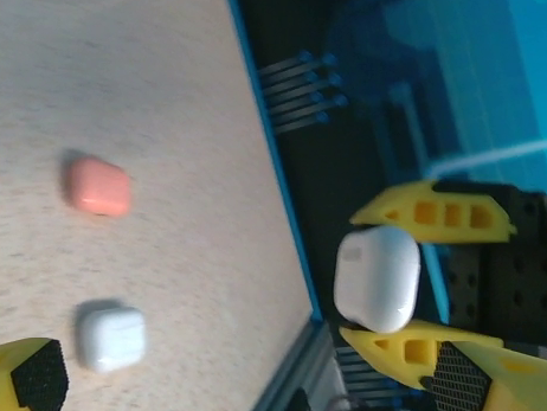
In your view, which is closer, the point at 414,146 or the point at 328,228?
the point at 414,146

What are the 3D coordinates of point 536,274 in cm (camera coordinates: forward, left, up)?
(21.6, -11.9, -3.1)

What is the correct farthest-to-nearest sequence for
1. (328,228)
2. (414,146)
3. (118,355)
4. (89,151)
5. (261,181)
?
(328,228), (414,146), (261,181), (89,151), (118,355)

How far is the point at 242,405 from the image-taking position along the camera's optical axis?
0.518 m

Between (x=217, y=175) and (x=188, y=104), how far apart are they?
0.096 m

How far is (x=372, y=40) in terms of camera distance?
770 mm

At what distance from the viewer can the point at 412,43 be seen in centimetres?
75.2

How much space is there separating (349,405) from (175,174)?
61.4cm

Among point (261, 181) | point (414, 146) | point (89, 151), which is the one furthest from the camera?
point (414, 146)

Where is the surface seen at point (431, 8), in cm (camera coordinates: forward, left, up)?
(73.5, -24.9, 31.1)

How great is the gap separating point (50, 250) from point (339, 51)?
619 millimetres

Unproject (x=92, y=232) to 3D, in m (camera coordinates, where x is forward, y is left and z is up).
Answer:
(0.361, 0.145, -0.022)

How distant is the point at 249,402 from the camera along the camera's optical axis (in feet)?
1.752

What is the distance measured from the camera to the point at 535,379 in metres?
0.078

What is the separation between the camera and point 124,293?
1.246ft

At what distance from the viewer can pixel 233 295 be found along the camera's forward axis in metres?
0.558

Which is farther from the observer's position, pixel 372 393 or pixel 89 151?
pixel 372 393

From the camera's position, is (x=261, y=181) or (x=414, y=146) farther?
(x=414, y=146)

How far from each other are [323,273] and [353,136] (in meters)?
0.253

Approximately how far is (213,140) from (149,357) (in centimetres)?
30.0

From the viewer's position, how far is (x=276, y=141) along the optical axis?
0.850 metres

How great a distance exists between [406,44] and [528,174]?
27.9 cm

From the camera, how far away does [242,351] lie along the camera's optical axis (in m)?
0.546
